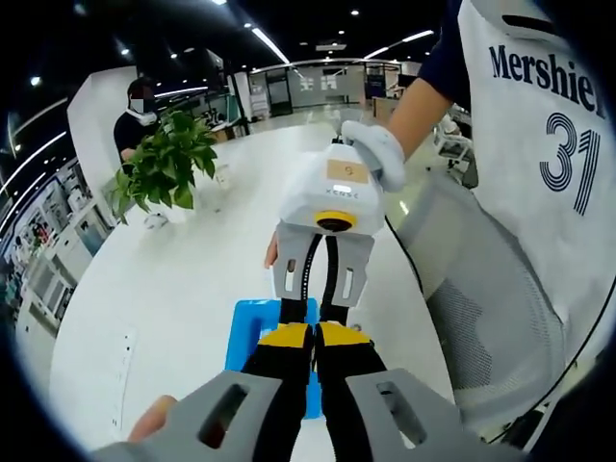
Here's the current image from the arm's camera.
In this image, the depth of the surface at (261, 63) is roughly 4.214 m.
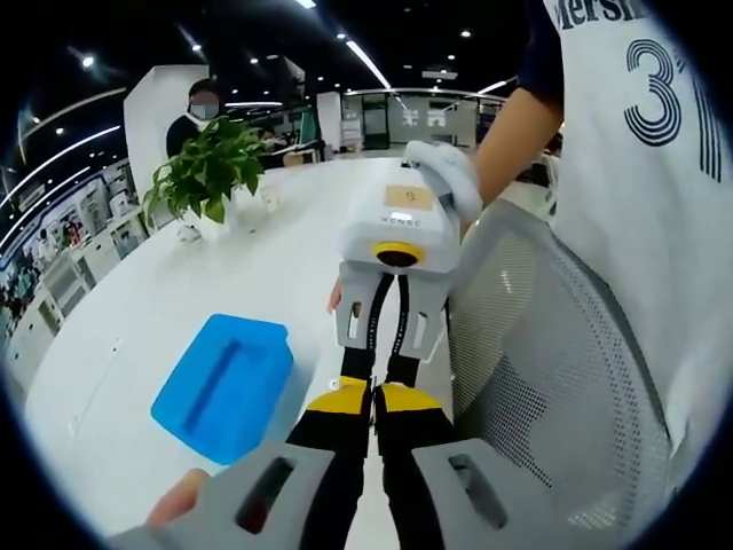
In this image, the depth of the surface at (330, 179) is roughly 1.060 m.
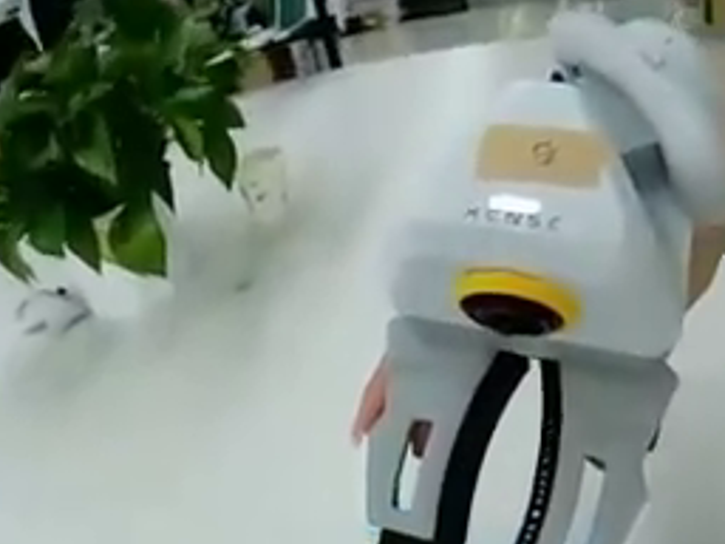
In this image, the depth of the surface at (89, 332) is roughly 0.647 m.
